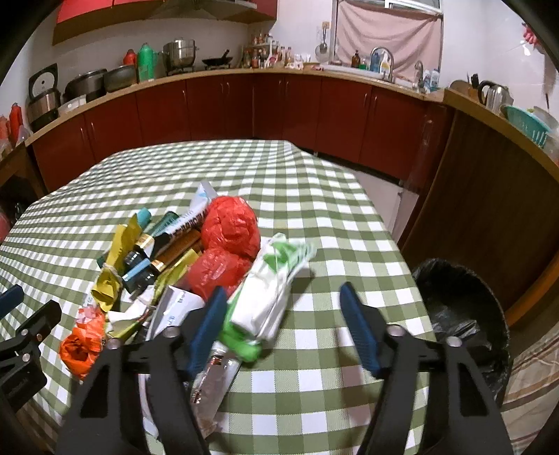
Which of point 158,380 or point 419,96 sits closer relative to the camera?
point 158,380

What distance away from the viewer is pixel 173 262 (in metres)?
0.146

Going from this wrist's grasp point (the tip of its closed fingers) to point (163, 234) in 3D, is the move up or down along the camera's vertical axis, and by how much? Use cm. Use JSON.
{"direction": "up", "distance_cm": 3.7}

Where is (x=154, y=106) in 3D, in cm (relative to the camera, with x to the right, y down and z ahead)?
(-78.5, -79.1, 96.1)

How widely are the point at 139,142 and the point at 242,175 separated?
118.2 centimetres

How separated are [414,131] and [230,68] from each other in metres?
1.647

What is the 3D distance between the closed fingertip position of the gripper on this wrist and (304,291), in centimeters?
2.8

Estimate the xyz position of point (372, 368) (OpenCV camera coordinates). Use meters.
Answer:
(0.032, 0.048, 0.062)

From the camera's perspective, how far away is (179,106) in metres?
1.113

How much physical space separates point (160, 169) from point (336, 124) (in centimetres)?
148.4

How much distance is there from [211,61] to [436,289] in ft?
6.951

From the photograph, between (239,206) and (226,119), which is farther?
(226,119)

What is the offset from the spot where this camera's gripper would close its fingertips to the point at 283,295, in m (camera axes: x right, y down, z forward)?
(-0.001, -0.001, -0.005)

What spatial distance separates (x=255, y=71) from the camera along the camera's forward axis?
56.65 inches

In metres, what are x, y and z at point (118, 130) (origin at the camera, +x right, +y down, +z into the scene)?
(-0.927, -0.597, 0.836)

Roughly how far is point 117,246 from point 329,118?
5.500 feet

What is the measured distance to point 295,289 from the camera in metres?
0.154

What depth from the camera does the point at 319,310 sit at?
0.142 metres

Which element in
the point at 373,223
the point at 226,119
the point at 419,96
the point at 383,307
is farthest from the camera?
the point at 226,119

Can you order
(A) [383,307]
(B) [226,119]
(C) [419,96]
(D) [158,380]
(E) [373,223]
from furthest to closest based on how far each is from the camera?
(B) [226,119], (C) [419,96], (E) [373,223], (A) [383,307], (D) [158,380]

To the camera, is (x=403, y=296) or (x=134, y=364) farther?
(x=403, y=296)

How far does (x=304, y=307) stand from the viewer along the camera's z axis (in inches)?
5.65

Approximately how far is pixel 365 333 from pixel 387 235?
6.02 inches

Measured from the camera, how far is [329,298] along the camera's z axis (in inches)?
5.88

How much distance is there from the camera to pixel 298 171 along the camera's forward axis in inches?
11.36

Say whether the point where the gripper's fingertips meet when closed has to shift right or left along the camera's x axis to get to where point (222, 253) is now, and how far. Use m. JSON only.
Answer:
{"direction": "left", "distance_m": 0.041}

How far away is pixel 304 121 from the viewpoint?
1585 millimetres
